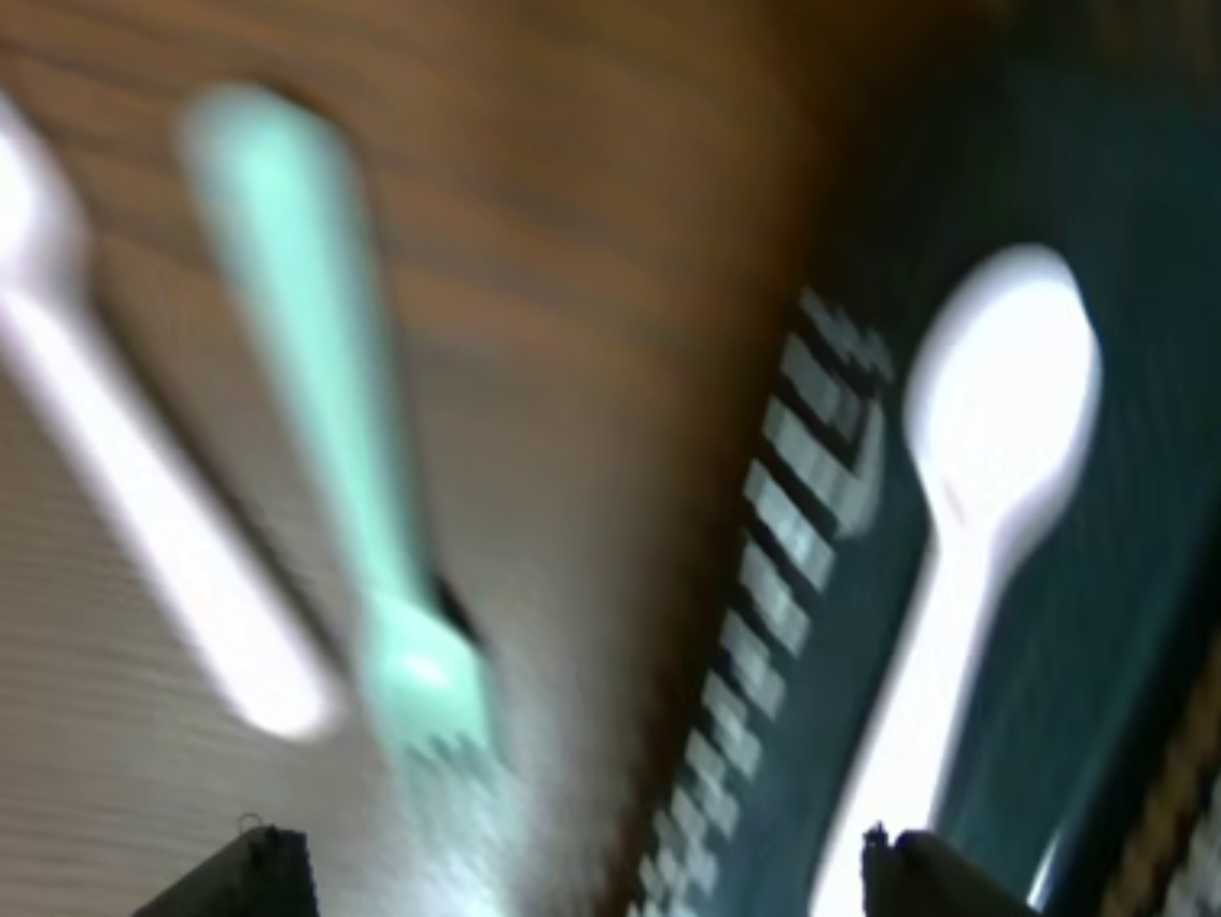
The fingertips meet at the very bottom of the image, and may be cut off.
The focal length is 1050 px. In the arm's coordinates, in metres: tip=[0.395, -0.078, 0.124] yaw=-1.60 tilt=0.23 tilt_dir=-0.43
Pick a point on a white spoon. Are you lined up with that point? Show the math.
White spoon: at (1002, 389)
Going straight down, the gripper lands at: (513, 518)
Gap right in the picture: about 0.103 m
Gap up in the picture: about 0.028 m
Picture right, in the arm's axes = (cos(yaw), sin(yaw)) = (cos(-1.60), sin(-1.60)) = (-0.029, -1.000)
Picture up, in the arm's axes = (-sin(yaw), cos(yaw)) = (1.000, -0.029)
Move = gap right * picture right + gap up * picture up = 0.103 * (-0.029, -1.000) + 0.028 * (1.000, -0.029) = (0.025, -0.104) m
New position = tip + move = (0.395, -0.078) + (0.025, -0.104) = (0.420, -0.182) m
Distance to move = sqrt(0.025^2 + (-0.104)^2) = 0.107 m
Lined up (within 0.02 m)? 0.107 >= 0.02, so no
